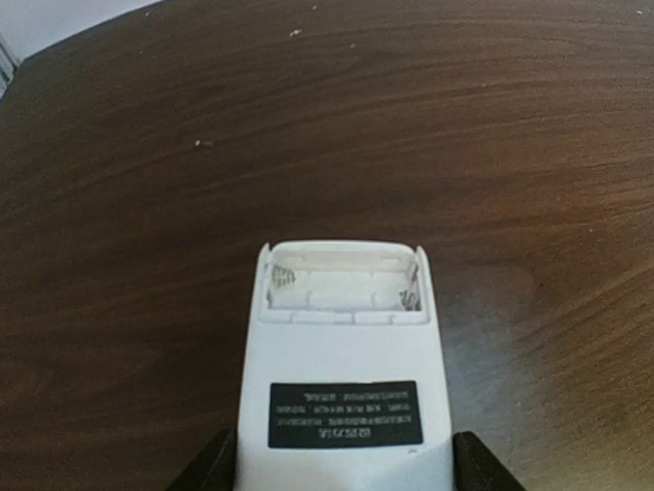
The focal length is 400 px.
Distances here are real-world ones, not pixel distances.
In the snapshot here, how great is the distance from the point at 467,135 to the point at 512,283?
101mm

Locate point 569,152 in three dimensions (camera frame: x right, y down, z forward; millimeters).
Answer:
(154, -60, 217)

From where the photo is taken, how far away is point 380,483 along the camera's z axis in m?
0.078

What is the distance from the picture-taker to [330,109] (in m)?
0.252

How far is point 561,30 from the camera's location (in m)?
0.293

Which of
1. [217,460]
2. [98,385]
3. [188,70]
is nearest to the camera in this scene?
[217,460]

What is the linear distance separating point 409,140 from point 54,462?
10.72 inches

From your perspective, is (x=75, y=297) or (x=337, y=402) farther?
(x=75, y=297)

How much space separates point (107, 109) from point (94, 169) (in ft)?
0.235

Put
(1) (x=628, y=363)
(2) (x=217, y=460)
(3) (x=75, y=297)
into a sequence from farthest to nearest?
1. (3) (x=75, y=297)
2. (1) (x=628, y=363)
3. (2) (x=217, y=460)

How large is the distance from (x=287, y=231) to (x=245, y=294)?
0.131 feet

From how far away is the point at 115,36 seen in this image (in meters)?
0.365

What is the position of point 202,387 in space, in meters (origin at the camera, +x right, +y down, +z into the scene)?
(-0.058, 0.065, 0.170)

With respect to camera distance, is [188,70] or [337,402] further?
[188,70]

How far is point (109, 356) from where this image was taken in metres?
0.181

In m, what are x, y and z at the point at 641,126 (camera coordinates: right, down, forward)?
(0.236, -0.091, 0.225)

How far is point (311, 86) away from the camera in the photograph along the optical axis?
26.6 centimetres

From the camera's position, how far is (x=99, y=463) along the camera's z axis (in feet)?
0.503

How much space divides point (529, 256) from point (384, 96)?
0.464 feet

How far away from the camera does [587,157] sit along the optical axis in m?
0.214

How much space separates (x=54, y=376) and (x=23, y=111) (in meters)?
0.306

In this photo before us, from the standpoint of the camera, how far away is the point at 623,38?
0.288 m

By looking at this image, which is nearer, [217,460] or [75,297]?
[217,460]
